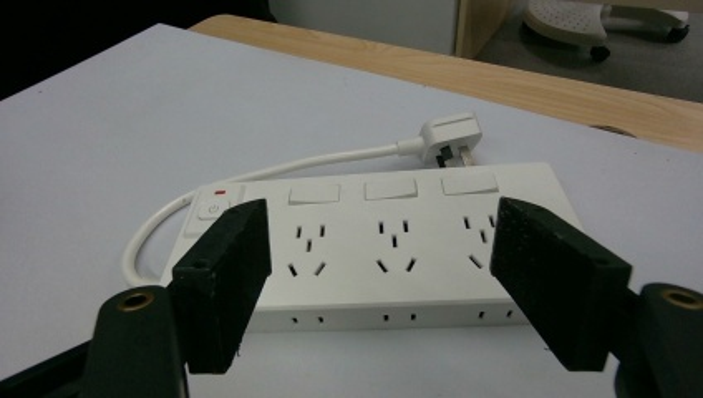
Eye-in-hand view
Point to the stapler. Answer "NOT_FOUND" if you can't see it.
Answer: NOT_FOUND
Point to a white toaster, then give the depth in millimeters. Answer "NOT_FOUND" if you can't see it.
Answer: NOT_FOUND
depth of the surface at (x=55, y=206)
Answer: Roughly 266 millimeters from the viewpoint.
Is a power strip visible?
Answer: Yes
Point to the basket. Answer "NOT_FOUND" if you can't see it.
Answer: NOT_FOUND
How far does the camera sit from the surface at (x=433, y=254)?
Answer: Somewhere near 174 millimeters.
